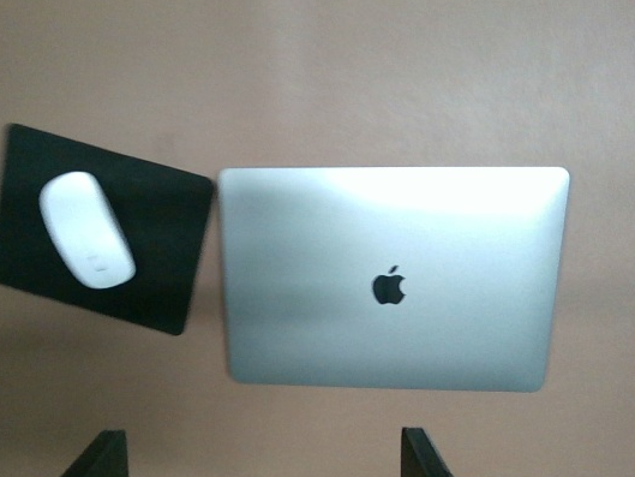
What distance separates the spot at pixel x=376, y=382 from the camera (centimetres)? I'd say 45.1 centimetres.
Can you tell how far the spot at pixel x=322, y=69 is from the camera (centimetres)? I'd say 40.4 centimetres.
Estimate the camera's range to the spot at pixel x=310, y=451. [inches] 18.7 inches, roughly.
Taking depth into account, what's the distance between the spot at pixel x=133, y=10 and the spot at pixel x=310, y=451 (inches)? Around 17.7 inches, point to point.
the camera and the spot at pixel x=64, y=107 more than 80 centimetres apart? no
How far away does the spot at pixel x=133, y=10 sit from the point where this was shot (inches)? It's about 15.7 inches away.
